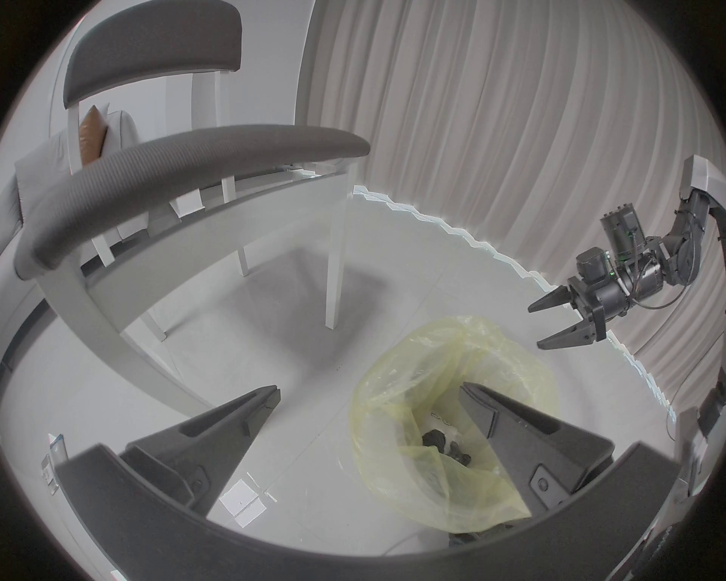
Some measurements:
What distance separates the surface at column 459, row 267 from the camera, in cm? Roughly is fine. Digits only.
91
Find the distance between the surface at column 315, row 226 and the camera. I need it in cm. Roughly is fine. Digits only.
95
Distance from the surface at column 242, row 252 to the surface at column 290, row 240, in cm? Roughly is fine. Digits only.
28
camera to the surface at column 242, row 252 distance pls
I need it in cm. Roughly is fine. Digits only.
57
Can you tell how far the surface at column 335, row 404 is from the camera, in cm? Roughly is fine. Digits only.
39
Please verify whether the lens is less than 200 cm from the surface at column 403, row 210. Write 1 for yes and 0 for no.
1
